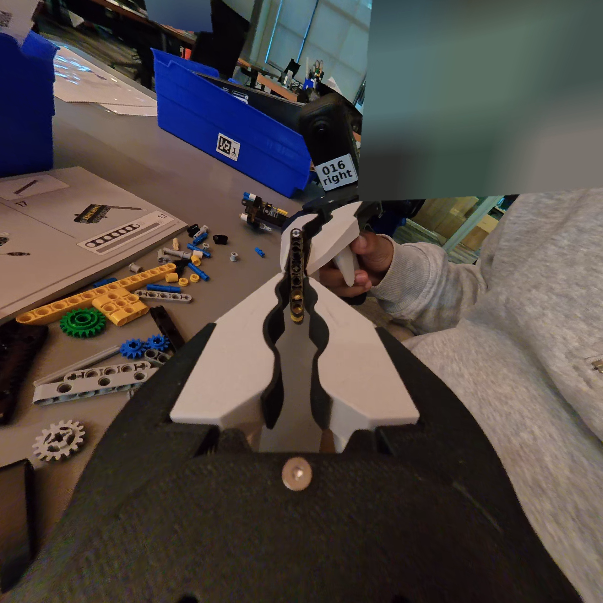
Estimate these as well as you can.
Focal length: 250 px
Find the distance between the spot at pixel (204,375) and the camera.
7.5 centimetres
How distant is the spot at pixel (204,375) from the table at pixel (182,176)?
37.6 centimetres
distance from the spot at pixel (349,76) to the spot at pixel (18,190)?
642.2 centimetres
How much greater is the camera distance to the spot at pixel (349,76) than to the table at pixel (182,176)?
452.6 centimetres
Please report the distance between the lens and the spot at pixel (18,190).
21.1 centimetres
